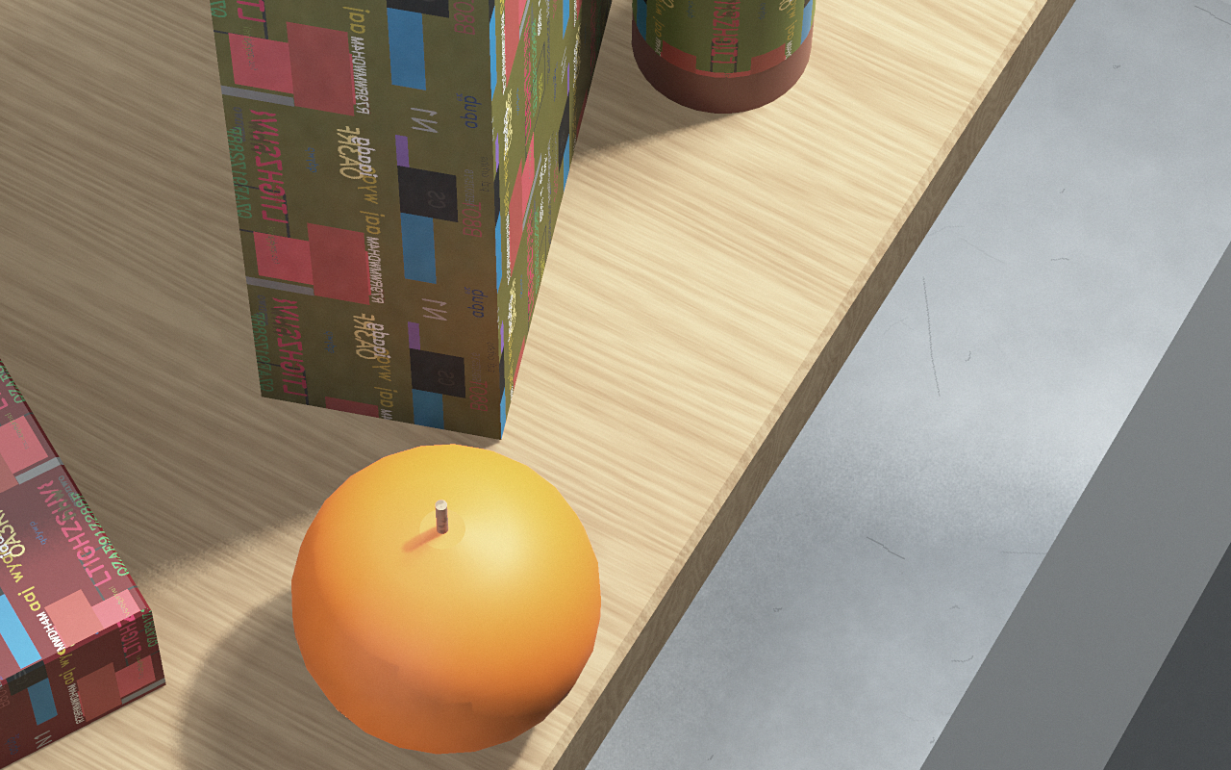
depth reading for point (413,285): 84 cm.
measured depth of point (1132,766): 52 cm.
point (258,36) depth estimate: 77 cm.
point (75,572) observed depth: 83 cm.
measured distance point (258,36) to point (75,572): 13 cm.
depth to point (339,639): 81 cm.
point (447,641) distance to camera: 80 cm.
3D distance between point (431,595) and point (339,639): 2 cm.
